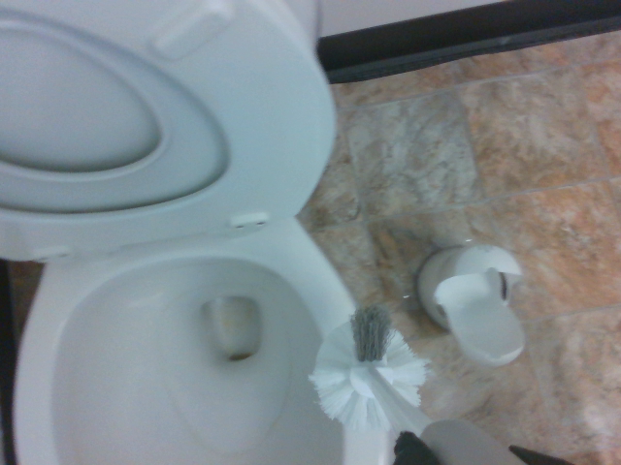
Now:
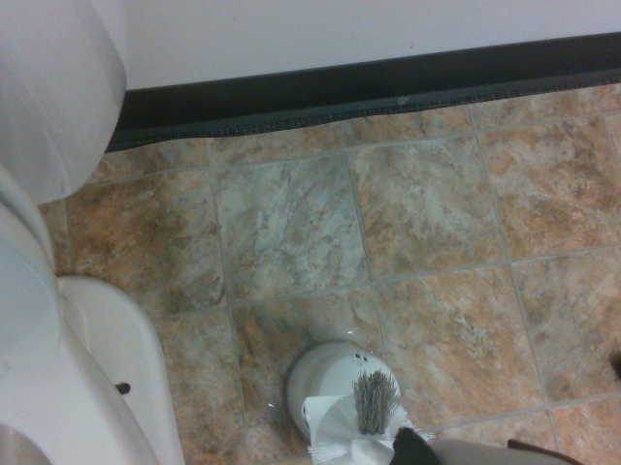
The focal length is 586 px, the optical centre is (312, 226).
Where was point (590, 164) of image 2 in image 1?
out of view
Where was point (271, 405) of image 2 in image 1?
[405, 297]
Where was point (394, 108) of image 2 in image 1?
[497, 47]
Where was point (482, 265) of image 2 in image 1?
[584, 182]
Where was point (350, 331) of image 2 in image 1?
[468, 239]
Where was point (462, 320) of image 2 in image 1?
[567, 228]
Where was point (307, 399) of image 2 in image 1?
[441, 284]
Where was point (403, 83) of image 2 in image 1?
[507, 24]
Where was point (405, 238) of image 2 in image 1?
[513, 161]
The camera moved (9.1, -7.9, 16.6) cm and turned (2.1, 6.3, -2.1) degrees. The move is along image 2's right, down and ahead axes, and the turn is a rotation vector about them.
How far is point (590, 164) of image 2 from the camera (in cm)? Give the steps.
Match in image 1: out of view, so can't triangulate
Depth by eye: about 88.8 cm
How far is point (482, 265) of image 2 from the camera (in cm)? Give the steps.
Match in image 1: (584, 182)
Lens distortion: small
Without the rotation = (584, 182) rotated by (-2.1, -6.3, 2.1) degrees = (510, 213)
Parallax in y = 213 - 265 = -52 px
Pixels from centre = 213 - 226 = -13 px
Depth = (focal length * move down - pixels from centre * move ahead) / parallax = (586 * (-7.9) - (-13) * 16.6) / (-52) = (-4629.4 - (-215.8)) / (-52) = -4413.6 / (-52) = 84.9 cm
